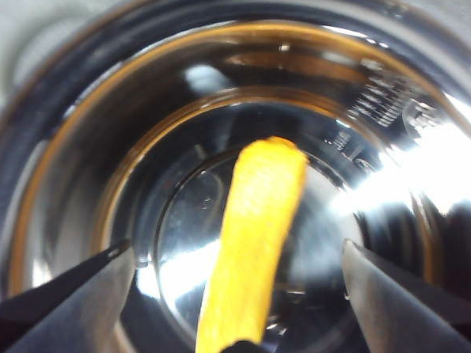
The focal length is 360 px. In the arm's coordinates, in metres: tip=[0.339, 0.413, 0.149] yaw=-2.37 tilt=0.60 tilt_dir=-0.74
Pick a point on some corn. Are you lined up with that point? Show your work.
Corn: at (256, 237)
Where the gripper would land if it went straight down: (241, 252)
Gap right in the picture ~ 0.008 m
Gap up in the picture ~ 0.009 m
Picture right, in the arm's axes = (cos(yaw), sin(yaw)) = (cos(-2.37), sin(-2.37)) = (-0.717, -0.697)
Picture up, in the arm's axes = (-sin(yaw), cos(yaw)) = (0.697, -0.717)
Move = gap right * picture right + gap up * picture up = 0.008 * (-0.717, -0.697) + 0.009 * (0.697, -0.717) = (0.001, -0.012) m
New position = tip + move = (0.339, 0.413) + (0.001, -0.012) = (0.340, 0.401) m
Length of the move = sqrt(0.001**2 + (-0.012)**2) = 0.012 m
Lined up (within 0.02 m)? 0.012 < 0.02, so yes
